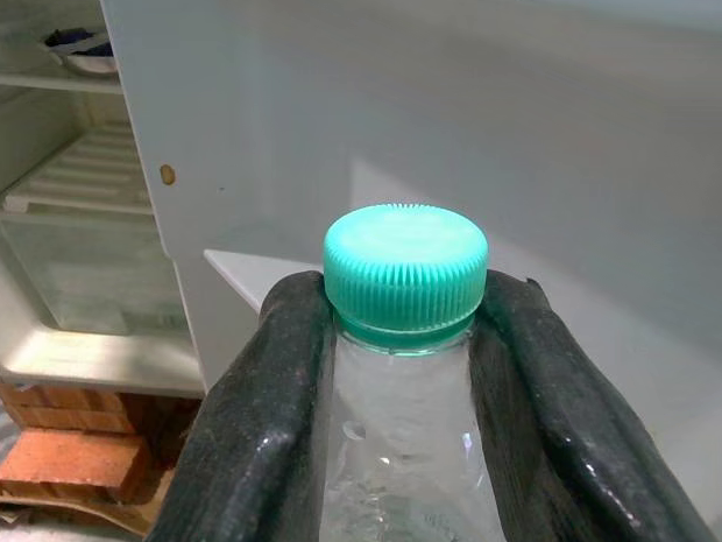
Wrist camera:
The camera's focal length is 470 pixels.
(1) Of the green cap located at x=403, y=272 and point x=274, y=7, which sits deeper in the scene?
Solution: point x=274, y=7
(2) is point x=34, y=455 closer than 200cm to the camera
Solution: yes
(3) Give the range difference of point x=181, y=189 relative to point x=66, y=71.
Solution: -18.7cm
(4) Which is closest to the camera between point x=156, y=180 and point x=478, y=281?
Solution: point x=478, y=281
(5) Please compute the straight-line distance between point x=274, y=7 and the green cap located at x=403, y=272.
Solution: 24.8cm
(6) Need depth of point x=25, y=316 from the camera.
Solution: 71.9cm
